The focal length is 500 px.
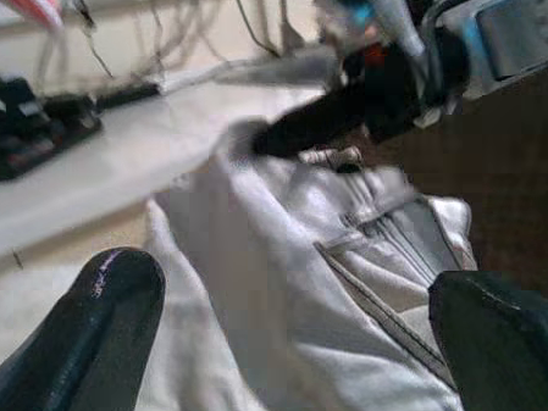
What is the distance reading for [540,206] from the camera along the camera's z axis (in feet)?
1.61

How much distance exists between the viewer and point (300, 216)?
310 millimetres

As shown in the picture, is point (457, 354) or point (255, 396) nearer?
point (457, 354)

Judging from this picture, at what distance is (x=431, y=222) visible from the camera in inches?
12.64

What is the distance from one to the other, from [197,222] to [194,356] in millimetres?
98

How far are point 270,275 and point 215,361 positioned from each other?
58 mm

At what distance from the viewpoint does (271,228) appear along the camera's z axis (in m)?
0.30

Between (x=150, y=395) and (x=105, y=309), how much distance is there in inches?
8.77

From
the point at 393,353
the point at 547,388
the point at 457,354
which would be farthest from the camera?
the point at 393,353

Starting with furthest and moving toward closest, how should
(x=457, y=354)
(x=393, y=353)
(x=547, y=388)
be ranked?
(x=393, y=353) → (x=457, y=354) → (x=547, y=388)

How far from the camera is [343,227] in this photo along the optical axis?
308mm

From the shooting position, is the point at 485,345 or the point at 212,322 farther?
the point at 212,322

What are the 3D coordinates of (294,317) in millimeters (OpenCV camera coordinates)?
(11, 62, 272)

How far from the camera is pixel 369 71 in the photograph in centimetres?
31.4

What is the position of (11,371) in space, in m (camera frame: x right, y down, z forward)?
(-0.034, 0.021, 0.061)

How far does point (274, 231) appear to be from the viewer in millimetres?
296

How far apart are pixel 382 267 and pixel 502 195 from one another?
0.29 meters

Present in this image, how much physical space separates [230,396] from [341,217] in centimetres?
12.7

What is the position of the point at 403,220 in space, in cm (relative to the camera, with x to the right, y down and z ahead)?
(8.2, 1.0, 31.8)

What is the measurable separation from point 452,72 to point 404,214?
3.60 inches

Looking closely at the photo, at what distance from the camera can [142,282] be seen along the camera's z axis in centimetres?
9.1

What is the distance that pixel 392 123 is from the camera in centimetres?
32.0

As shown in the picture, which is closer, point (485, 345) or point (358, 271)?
point (485, 345)
